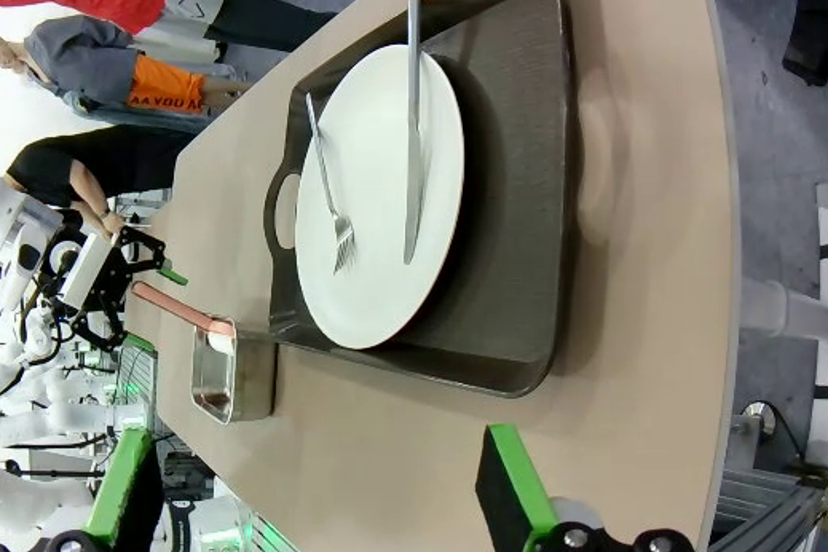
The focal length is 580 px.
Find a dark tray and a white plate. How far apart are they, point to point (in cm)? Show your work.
Dark tray: pixel (484, 332), depth ~ 37.6 cm
White plate: pixel (359, 305), depth ~ 48.2 cm
Gap in the image plane ~ 8.0 cm
Depth gap = 48.2 - 37.6 = 10.6 cm
Distance = sqrt(gap in the image plane**2 + depth gap**2) = sqrt(8.0**2 + 10.6**2) = 13.3 cm
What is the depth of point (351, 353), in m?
0.49
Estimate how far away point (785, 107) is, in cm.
87.0
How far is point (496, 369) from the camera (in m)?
0.35
